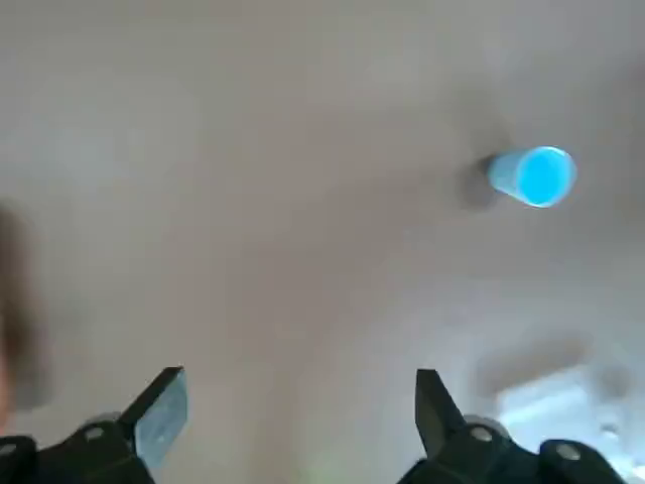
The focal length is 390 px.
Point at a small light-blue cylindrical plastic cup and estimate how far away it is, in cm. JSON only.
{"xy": [536, 175], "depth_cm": 51.6}
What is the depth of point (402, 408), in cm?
67.9
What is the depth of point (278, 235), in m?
0.549
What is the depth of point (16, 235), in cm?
48.4
